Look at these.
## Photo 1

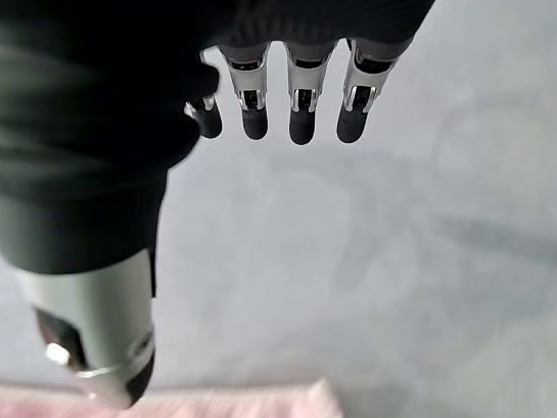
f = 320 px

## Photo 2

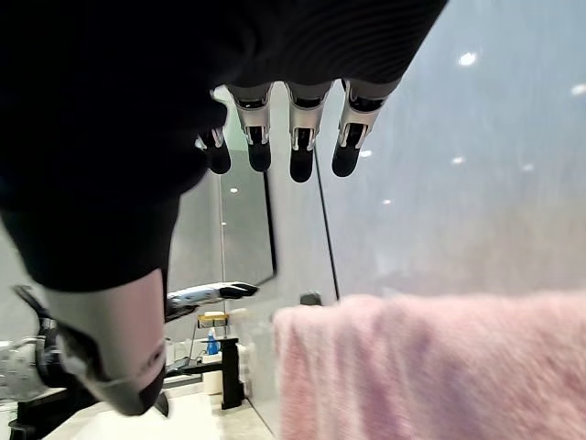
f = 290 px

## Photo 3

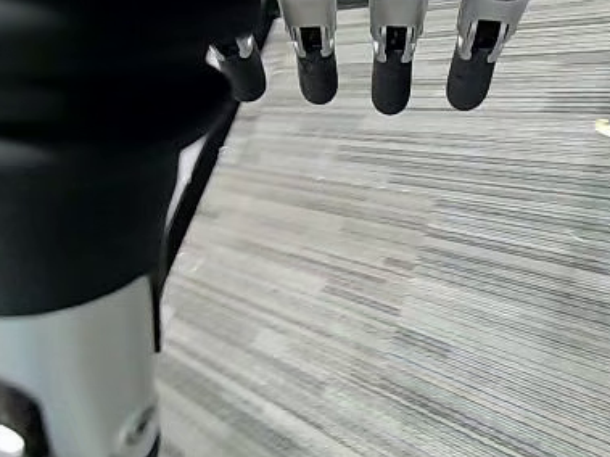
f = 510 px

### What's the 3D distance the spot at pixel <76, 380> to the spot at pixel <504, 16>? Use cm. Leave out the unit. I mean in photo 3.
12.1

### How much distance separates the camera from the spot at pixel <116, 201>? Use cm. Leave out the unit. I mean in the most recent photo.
6.3

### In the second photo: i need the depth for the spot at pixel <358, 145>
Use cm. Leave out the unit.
15.8

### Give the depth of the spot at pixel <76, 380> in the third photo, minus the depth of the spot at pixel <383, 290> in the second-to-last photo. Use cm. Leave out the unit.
-22.2

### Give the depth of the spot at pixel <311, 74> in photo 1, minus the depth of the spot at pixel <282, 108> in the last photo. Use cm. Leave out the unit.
-90.4

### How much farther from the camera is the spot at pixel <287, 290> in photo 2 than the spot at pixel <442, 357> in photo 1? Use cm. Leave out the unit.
21.6

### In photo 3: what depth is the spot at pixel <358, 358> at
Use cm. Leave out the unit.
74.8

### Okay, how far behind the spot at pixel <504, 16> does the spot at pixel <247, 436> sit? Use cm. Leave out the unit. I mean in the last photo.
70.5

